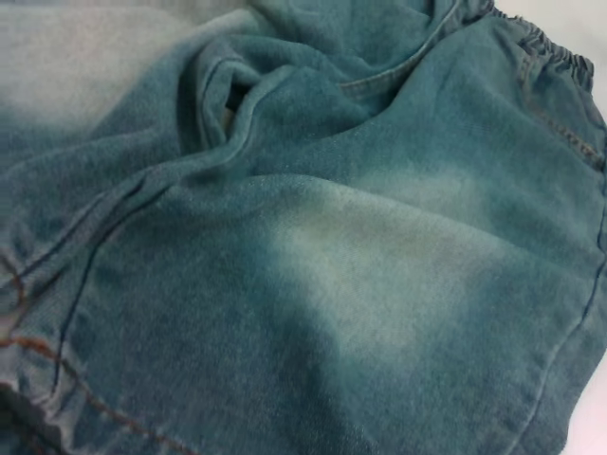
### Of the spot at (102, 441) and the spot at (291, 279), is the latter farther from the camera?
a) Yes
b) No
a

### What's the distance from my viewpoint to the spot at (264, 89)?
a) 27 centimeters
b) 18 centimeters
a

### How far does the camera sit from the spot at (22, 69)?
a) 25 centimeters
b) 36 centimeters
a

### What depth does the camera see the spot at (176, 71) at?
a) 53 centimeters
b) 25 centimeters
b

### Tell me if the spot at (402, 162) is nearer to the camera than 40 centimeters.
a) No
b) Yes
b

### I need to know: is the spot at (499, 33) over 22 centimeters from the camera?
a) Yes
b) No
a

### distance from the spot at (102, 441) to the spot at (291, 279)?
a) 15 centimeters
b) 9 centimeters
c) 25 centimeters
b

